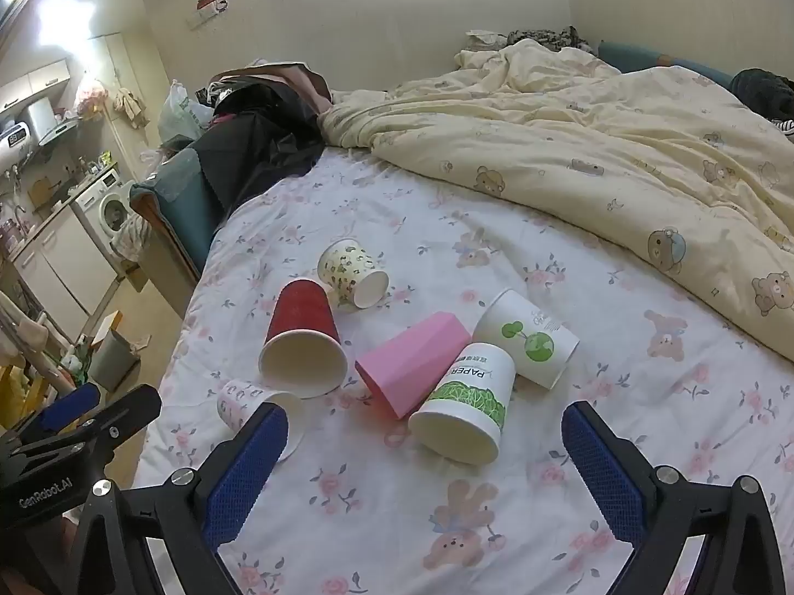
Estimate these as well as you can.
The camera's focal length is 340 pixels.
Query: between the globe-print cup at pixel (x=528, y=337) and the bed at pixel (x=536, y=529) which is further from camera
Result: The globe-print cup.
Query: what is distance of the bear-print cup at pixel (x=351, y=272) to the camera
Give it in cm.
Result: 38.3 cm.
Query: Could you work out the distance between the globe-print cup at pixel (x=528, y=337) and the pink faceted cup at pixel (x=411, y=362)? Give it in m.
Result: 0.099 m.
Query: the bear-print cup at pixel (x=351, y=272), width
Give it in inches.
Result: 2.4 in.
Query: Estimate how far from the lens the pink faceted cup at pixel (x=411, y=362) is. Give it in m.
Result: 0.275 m.
